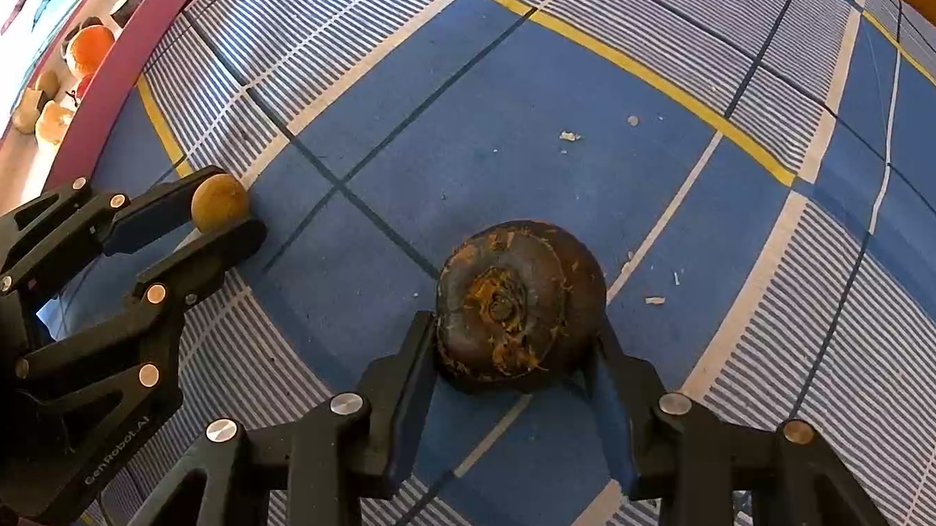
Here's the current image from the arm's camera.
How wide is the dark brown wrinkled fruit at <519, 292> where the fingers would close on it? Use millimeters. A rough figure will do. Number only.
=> 43
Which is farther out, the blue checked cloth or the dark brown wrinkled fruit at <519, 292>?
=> blue checked cloth
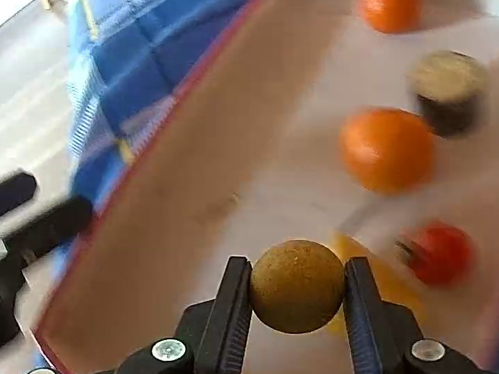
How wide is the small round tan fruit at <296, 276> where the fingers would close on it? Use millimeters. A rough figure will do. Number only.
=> 25
